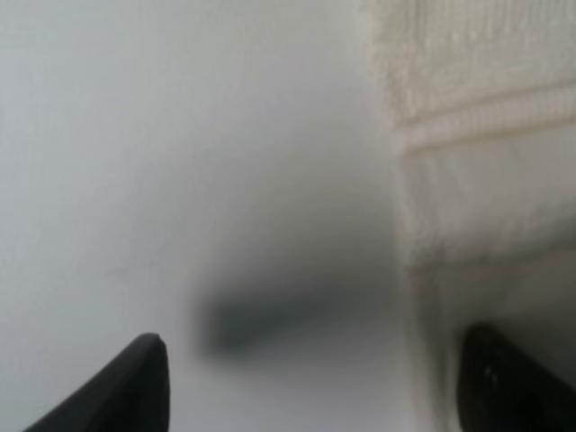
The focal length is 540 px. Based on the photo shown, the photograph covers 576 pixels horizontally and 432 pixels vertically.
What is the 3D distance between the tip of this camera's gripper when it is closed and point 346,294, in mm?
19

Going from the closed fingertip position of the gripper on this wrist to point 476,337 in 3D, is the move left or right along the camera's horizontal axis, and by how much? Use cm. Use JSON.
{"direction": "right", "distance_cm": 3.5}

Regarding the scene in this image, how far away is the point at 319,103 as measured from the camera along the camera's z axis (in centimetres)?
9.6

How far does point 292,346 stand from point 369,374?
0.018 meters

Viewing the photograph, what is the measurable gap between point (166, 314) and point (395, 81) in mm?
67

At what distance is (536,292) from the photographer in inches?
4.38

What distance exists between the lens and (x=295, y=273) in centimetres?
11.2

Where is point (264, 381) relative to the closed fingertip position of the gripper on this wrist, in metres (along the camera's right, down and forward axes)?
(-0.010, 0.007, 0.001)

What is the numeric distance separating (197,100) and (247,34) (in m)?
0.015

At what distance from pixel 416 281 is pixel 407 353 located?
0.72 inches

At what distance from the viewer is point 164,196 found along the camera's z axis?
0.347 feet

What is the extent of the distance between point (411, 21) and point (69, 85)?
0.198ft

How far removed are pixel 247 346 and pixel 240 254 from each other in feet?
0.078

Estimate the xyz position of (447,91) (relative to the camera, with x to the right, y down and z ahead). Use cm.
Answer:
(2.7, -2.2, 9.6)

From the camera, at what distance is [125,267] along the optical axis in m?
0.113

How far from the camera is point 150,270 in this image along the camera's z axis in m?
0.113

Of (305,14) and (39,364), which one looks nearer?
(305,14)

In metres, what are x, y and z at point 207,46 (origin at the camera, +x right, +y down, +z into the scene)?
(-0.015, -0.030, 0.094)

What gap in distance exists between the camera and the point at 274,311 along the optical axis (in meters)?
0.117

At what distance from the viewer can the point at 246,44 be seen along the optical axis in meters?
0.093

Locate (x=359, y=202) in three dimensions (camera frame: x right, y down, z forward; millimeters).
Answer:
(13, -3, 105)

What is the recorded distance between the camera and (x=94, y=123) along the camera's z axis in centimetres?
10.1
